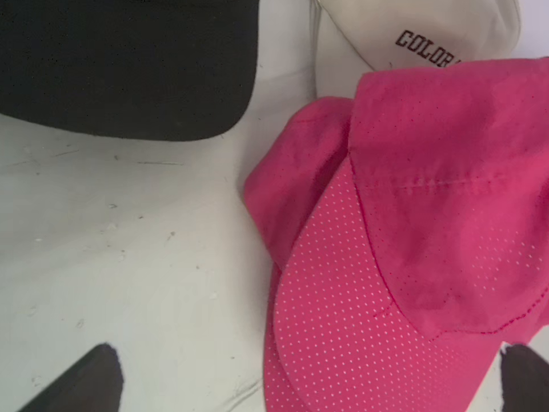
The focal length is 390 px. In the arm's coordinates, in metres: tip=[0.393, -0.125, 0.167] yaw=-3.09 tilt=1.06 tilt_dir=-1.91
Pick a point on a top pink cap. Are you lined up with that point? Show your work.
Top pink cap: pixel (487, 167)
Where the gripper would land, going straight down: (159, 361)
Error right in the picture: about 0.094 m
Error up in the picture: about 0.074 m
Picture right, in the arm's axes = (cos(yaw), sin(yaw)) = (cos(-3.09), sin(-3.09)) = (-0.999, -0.052)
Picture up, in the arm's axes = (-sin(yaw), cos(yaw)) = (0.052, -0.999)
Move = error right * picture right + error up * picture up = 0.094 * (-0.999, -0.052) + 0.074 * (0.052, -0.999) = (-0.090, -0.079) m
Target = tip + move = (0.393, -0.125) + (-0.090, -0.079) = (0.303, -0.204) m
Length of the move = sqrt((-0.090)^2 + (-0.079)^2) = 0.120 m
Lined up (within 0.02 m)? 0.120 >= 0.02, so no
